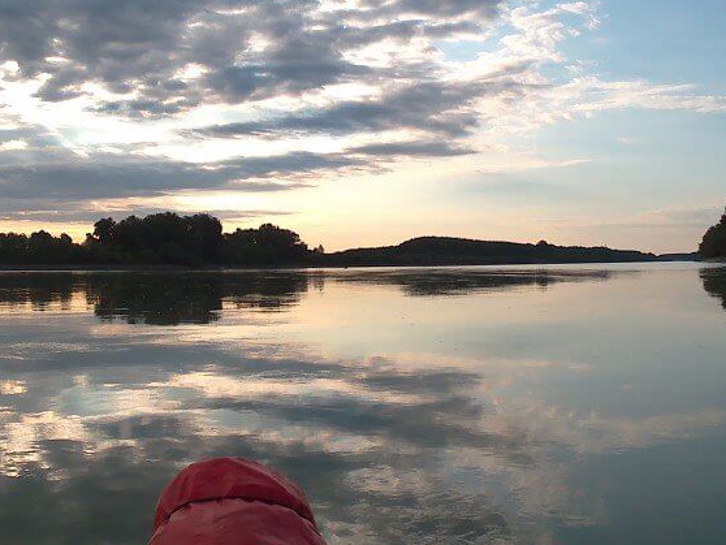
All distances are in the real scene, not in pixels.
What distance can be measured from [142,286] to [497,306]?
2200 centimetres

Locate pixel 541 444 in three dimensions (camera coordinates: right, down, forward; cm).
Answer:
(153, 147, 741)

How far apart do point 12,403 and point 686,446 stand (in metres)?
6.75

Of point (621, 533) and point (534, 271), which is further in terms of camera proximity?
point (534, 271)

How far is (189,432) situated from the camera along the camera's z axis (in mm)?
7838

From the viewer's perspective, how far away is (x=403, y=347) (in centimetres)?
1408

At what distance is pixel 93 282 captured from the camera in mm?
44951

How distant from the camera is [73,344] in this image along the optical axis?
1425cm

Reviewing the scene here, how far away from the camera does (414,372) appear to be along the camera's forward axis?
1138cm

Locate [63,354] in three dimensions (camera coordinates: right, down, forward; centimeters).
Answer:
(-465, 127, 1287)

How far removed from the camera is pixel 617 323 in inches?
698

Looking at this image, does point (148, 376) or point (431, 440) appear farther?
point (148, 376)

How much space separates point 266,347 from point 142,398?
4.80 metres

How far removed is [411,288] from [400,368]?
23946 millimetres

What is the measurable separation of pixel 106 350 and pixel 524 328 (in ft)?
26.5

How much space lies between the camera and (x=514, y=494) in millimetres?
5985

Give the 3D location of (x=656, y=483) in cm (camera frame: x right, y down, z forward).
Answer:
(208, 150, 620)

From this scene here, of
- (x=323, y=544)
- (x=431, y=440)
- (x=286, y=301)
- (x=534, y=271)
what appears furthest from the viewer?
(x=534, y=271)

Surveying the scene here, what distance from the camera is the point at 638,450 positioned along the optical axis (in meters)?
7.09

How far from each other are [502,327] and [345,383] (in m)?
7.31

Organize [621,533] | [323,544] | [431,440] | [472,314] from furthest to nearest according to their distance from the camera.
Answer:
[472,314] > [431,440] > [621,533] > [323,544]

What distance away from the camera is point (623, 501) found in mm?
5813

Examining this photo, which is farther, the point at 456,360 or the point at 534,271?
the point at 534,271
